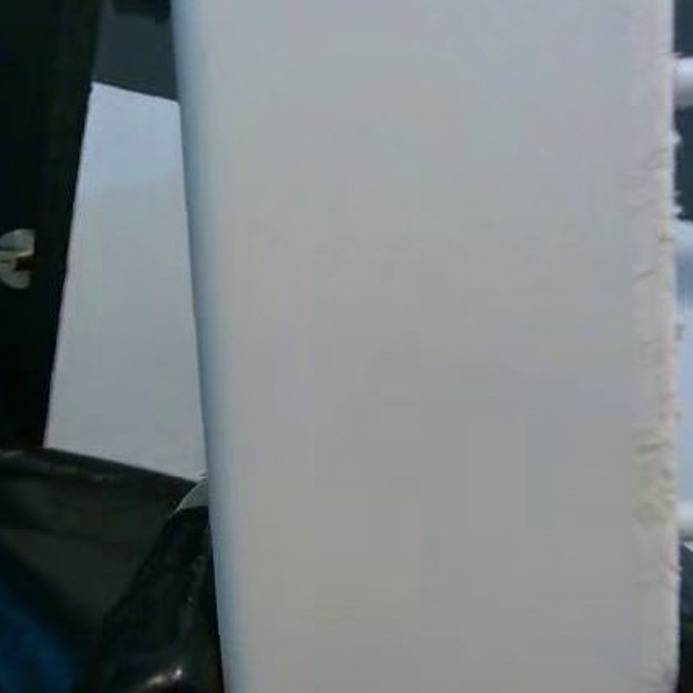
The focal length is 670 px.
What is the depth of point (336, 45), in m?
0.057
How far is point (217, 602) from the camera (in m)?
0.063
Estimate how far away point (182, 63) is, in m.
0.057
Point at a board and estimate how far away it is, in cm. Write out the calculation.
Pixel: (432, 399)
Endpoints: (202, 398), (673, 394)
Size in pixels = √((673 - 202)² + (398 - 394)²) = 471 px
Physical size ≈ 4.1 cm
Depth = focal length · physical size / size in pixels = 670 · 4.1 / 471 = 5.8 cm
